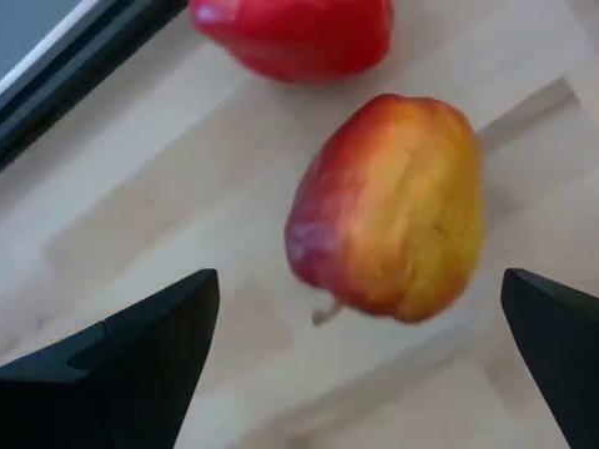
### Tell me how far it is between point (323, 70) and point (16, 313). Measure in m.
0.259 m

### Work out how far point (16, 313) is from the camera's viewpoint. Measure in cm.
28.4 cm

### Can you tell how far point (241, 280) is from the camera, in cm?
23.3 cm

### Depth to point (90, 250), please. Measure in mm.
260 mm

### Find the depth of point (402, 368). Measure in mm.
212 mm

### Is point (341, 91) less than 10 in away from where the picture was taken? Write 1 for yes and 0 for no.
1

